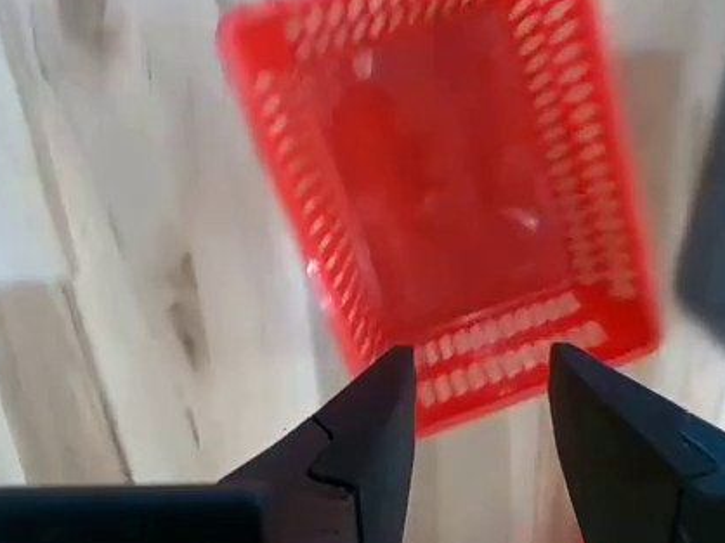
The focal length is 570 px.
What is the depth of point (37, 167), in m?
0.216
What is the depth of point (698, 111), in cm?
24.8
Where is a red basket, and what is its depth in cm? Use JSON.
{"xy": [422, 78], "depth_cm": 22.7}
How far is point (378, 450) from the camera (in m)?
0.066
